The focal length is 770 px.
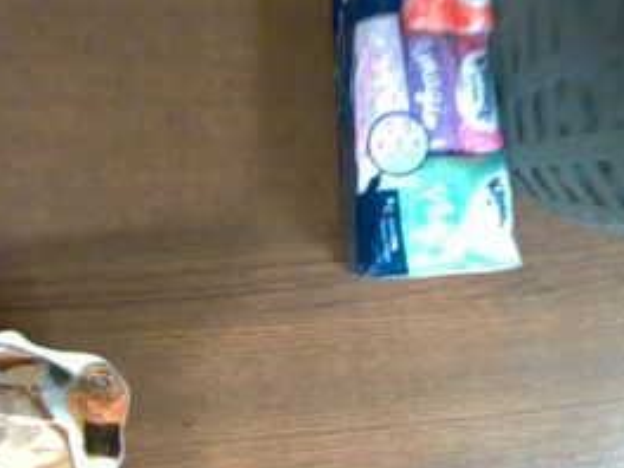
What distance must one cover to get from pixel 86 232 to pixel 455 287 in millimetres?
180

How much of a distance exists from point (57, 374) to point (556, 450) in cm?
25.3

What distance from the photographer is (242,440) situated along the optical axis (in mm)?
377

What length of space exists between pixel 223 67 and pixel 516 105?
144 mm

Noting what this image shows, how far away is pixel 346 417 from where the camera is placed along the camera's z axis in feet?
1.26

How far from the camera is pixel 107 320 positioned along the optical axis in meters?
0.37

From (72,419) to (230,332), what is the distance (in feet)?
0.30

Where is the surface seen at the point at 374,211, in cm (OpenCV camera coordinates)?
(2.8, -1.0, 33.0)

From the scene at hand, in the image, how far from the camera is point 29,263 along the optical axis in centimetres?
36.2

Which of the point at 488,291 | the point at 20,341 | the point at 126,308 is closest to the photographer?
the point at 20,341

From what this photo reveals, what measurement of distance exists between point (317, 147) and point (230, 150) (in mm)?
42

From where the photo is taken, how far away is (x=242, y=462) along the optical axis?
14.85 inches

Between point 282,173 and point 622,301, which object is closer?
point 282,173

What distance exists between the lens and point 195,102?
37.3 centimetres

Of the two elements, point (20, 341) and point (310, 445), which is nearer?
point (20, 341)

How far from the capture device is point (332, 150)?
15.09 inches

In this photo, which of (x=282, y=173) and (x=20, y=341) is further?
(x=282, y=173)

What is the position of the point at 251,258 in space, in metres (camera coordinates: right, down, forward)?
(-0.027, 0.012, 0.377)

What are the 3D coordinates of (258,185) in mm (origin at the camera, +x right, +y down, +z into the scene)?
(-24, -24, 378)

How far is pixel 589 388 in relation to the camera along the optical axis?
40.6 cm

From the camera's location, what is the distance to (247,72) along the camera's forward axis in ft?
1.24

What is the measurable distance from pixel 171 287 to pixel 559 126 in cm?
19.4

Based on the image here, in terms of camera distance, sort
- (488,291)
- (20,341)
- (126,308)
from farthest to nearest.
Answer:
(488,291) → (126,308) → (20,341)
